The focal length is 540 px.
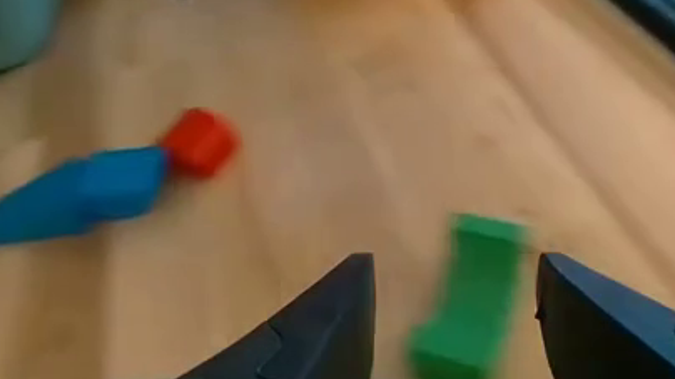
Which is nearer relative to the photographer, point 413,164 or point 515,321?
point 515,321

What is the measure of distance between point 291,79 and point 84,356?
18.5 centimetres

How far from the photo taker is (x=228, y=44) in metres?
0.379

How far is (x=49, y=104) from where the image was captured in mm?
368

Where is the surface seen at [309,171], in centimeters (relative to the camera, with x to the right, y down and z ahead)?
(-1.3, -1.0, 28.4)

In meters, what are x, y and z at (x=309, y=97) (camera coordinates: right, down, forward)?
(-0.015, -0.054, 0.324)

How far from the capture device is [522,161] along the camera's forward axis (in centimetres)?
26.0

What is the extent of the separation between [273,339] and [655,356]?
4.7 centimetres

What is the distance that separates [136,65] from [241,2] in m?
0.090

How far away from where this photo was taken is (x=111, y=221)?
0.288 meters

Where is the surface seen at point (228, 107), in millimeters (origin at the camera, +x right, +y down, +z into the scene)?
(-63, -49, 332)

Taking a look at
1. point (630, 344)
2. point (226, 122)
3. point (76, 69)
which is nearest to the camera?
point (630, 344)

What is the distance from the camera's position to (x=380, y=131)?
293 mm

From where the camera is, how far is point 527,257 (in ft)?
0.736

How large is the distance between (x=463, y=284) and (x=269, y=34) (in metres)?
0.241

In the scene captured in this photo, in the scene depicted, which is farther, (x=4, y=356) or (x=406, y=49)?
(x=406, y=49)

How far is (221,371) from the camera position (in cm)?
6.5

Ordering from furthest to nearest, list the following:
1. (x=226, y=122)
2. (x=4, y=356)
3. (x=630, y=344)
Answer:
(x=226, y=122), (x=4, y=356), (x=630, y=344)

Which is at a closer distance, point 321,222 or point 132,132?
point 321,222

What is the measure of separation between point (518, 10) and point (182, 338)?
27.8 centimetres

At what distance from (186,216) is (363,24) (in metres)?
0.177

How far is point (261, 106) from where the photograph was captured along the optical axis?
326 millimetres

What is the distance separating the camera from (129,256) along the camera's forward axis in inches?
10.65
